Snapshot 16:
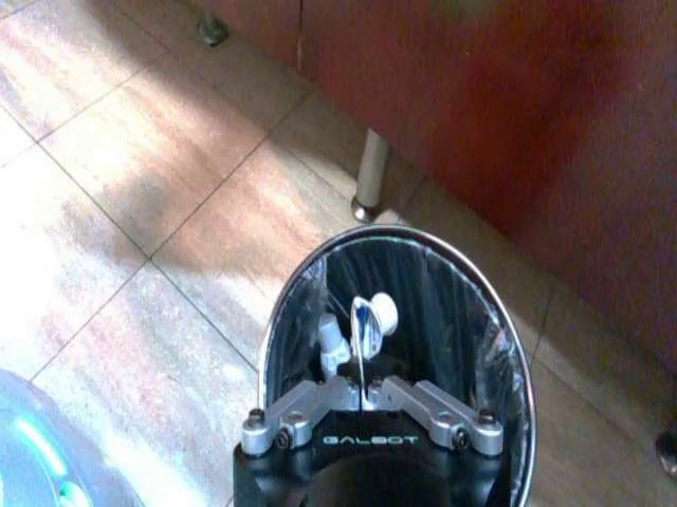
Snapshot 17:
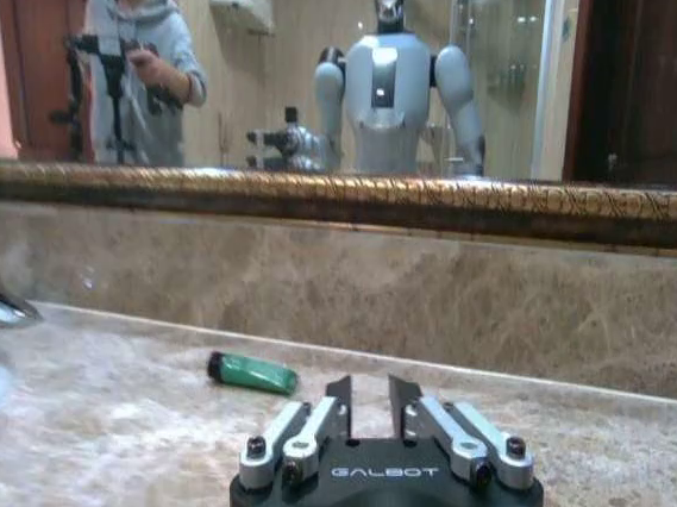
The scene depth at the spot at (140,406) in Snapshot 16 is 50.7 cm.
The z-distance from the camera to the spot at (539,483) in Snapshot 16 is 53.2 cm.
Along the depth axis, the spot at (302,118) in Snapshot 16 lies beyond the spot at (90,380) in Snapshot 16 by 26.2 cm.
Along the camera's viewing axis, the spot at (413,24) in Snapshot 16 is 39.6 cm out.
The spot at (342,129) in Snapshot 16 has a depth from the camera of 77.5 cm.
